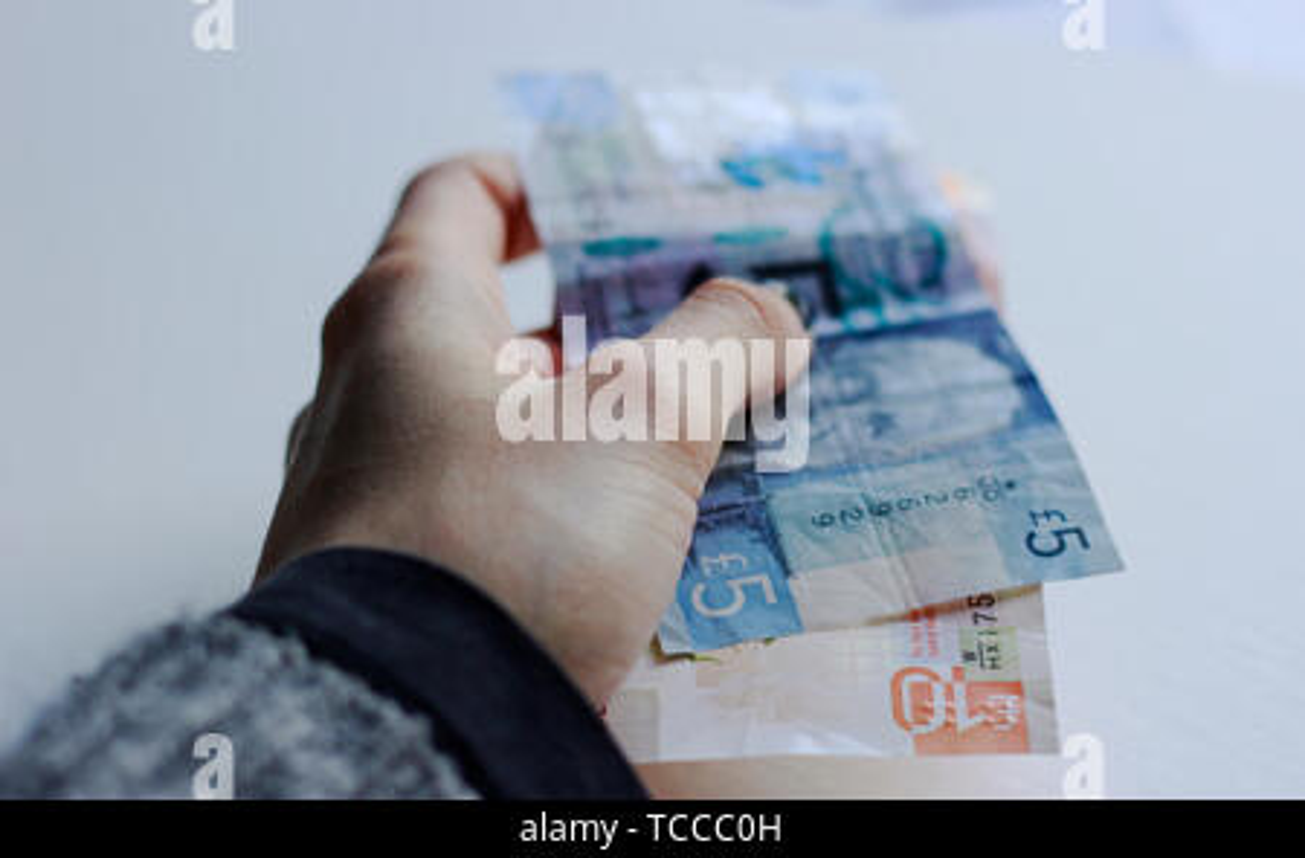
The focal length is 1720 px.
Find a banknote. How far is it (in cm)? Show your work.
Location: (877, 328)
Edges: (593, 73), (987, 589)
Size in the image = √((987 − 593)² + (589 − 73)²) = 649 px
Real size ≈ 12.5 cm
Distance from the camera = focal length × real size / size in the image = 1720 × 12.5 / 649 = 33.1 cm
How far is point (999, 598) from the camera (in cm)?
28.0
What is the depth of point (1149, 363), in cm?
34.4
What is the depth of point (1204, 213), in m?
0.383
